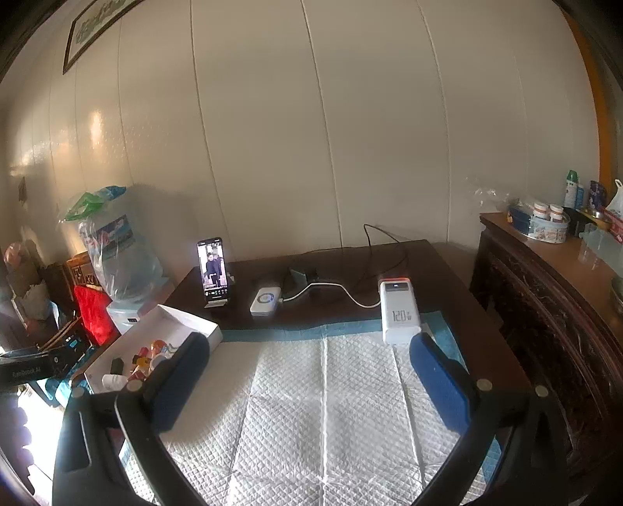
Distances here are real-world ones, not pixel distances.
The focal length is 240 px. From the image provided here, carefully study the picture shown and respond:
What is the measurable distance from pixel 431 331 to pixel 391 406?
0.566ft

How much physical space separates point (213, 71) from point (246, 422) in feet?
3.077

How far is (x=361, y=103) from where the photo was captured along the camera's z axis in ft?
1.936

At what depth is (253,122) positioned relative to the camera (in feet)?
2.109

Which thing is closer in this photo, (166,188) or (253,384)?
(253,384)

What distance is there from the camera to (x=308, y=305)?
0.547 metres

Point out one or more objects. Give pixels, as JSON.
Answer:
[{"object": "dark sideboard", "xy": [545, 296]}]

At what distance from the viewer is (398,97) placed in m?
0.565

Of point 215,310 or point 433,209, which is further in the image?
point 433,209

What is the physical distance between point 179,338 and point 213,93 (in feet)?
2.423

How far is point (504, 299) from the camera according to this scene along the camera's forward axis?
0.598 m

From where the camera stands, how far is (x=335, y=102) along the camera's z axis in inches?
23.49

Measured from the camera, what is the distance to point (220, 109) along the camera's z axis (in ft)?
2.047

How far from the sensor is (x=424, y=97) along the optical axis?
1.798 ft

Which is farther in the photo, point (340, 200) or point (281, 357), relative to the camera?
point (340, 200)

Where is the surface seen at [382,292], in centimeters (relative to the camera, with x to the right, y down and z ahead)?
(15.1, 6.3, 47.8)

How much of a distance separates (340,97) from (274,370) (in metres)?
0.727

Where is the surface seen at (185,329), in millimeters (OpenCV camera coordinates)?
(-306, 164, 518)
